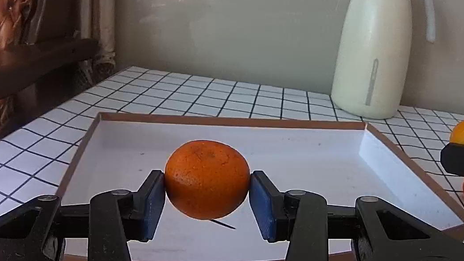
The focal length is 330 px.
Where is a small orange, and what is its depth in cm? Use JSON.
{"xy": [207, 175], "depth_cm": 13.3}
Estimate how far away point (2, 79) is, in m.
0.425
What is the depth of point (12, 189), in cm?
28.2
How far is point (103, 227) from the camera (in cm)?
7.9
